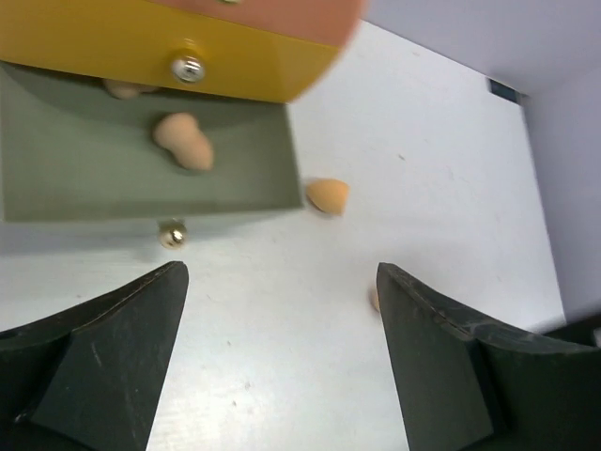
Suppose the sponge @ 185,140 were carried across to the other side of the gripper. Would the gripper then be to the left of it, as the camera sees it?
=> yes
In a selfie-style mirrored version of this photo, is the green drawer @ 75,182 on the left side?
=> no
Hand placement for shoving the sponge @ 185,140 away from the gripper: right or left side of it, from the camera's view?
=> right
